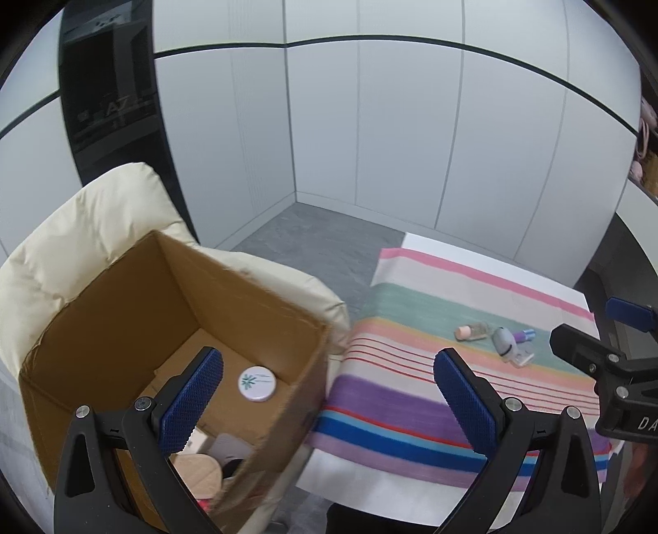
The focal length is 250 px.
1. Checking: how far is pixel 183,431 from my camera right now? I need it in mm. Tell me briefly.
Maybe 65 mm.
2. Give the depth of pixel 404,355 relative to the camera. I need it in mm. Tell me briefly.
About 344 mm.
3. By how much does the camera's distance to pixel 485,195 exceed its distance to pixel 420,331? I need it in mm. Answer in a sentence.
Pixel 485,195 sits 585 mm further back.
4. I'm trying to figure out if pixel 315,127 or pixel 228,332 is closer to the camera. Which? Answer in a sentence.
Pixel 228,332 is the nearer one.
